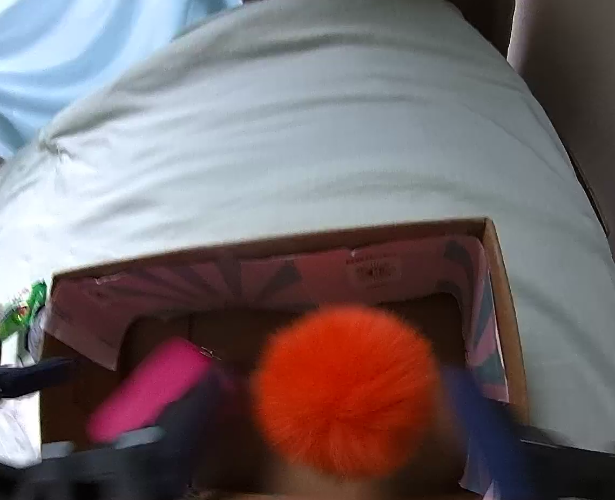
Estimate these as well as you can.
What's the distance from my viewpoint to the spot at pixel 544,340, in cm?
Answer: Roughly 17.7 centimeters from the viewpoint.
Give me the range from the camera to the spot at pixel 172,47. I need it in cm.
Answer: I'd say 44.0 centimeters.
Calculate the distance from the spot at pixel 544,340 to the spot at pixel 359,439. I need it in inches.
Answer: ~6.0 inches
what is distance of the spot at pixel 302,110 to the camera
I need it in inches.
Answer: Its depth is about 13.0 inches.
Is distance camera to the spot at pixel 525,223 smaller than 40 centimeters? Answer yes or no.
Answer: Yes.
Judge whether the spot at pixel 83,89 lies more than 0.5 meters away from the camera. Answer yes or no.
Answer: Yes.
